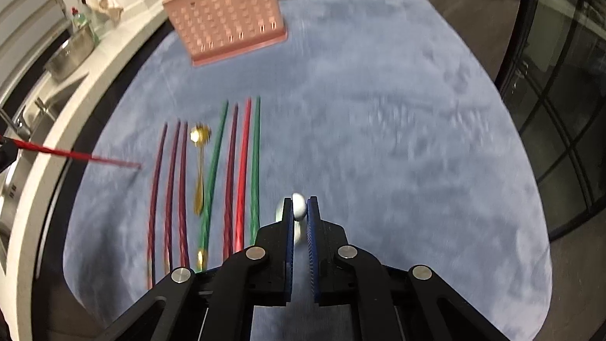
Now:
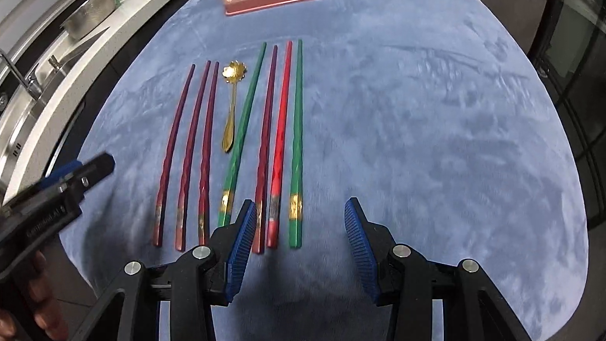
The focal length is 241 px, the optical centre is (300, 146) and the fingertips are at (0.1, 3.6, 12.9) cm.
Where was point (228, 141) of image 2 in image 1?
[199, 204]
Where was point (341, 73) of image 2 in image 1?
[294, 132]
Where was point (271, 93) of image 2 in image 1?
[232, 157]
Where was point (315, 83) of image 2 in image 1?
[270, 144]
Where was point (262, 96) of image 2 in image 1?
[225, 160]
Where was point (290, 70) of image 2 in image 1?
[249, 132]
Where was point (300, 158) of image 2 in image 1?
[257, 221]
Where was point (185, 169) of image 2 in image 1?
[167, 229]
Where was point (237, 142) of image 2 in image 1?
[206, 206]
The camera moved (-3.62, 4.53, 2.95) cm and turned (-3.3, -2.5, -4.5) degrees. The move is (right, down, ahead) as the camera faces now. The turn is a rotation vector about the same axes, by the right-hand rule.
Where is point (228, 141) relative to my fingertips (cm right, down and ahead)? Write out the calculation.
Same point in image 1: (199, 204)
Lens distortion: too large to triangulate
Depth by eye: about 21.7 cm
Right of the camera: about -6.7 cm
Down from the camera: about -0.5 cm
Offset = (right, down, depth) - fingertips = (-6.7, -0.5, 21.7) - (0.1, 3.6, 12.9) = (-6.8, -4.1, 8.8) cm
Between the fingers? no
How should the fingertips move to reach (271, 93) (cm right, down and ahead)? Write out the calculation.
Same point in image 1: (232, 157)
Lens distortion: small
Corrected for the turn = (232, 157) rotated by (3.3, 2.5, 4.5) degrees = (243, 138)
Disparity in y = 138 - 93 = 45 px
Pixels from centre = 138 - 146 = -8 px
Depth = (focal length * move down - pixels from centre * move ahead) / disparity = (241 * 4.53 - (-8) * 2.95) / 45 = (1091.73 - (-23.6)) / 45 = 1115.33 / 45 = 24.8 cm
Right of the camera: about -3.0 cm
Down from the camera: about -5.6 cm
Offset = (right, down, depth) - fingertips = (-3.0, -5.6, 24.8) - (0.1, 3.6, 12.9) = (-3.1, -9.2, 11.9) cm
Between the fingers? no
